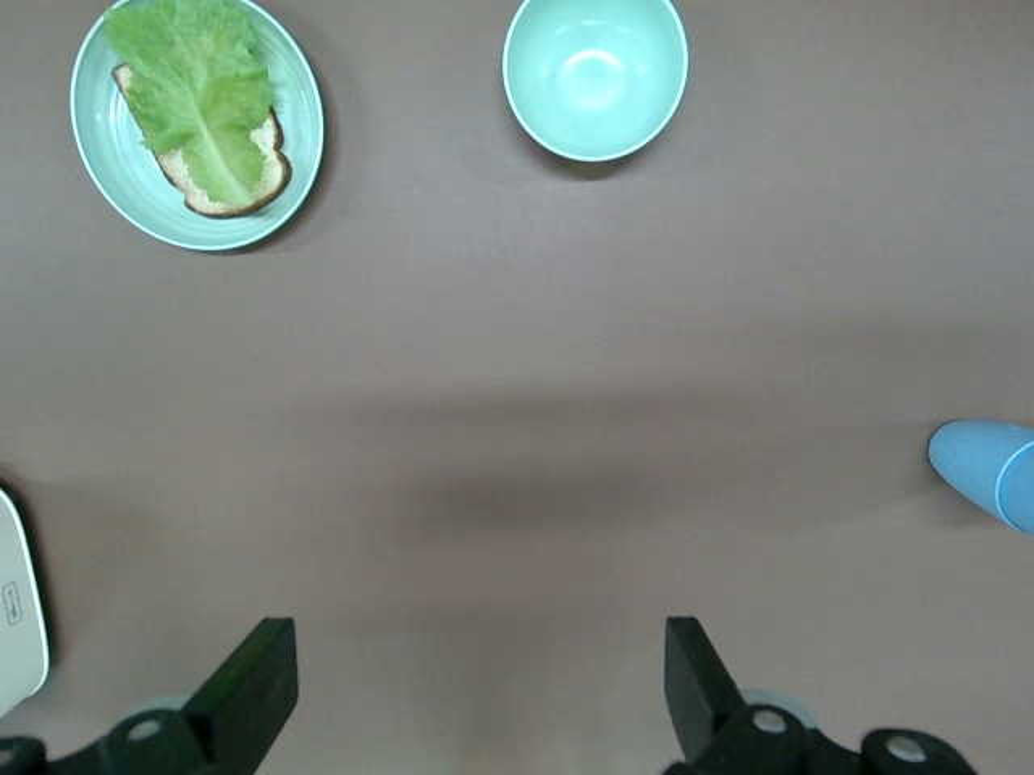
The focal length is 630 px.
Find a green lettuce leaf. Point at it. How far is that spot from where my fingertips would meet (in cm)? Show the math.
Where the fingertips would meet: pixel (482, 631), depth ≈ 16.4 cm
Green lettuce leaf: pixel (199, 92), depth ≈ 47.4 cm
Forward = object depth − fingertip depth = 47.4 − 16.4 = 31.0 cm
Right of the fingertips ≈ -23.6 cm
Down from the fingertips ≈ -29.3 cm
Total distance = √(forward² + right² + down²) = √(31.0² + (-23.6)² + (-29.3)²) = 48.7 cm
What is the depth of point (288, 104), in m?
0.502
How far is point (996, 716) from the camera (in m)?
0.619
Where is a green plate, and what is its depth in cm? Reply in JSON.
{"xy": [123, 168], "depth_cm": 50.8}
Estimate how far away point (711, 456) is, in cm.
56.6
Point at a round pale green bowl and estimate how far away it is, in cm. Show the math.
Pixel: (593, 68)
Edge pixels: (504, 80), (685, 80)
Size in pixels = 685 − 504 = 181 px
Real size ≈ 13.3 cm
Depth = focal length × real size ÷ size in pixels = 630 × 13.3 ÷ 181 = 46.3 cm
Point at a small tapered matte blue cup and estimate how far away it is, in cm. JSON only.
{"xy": [981, 456], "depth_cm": 49.0}
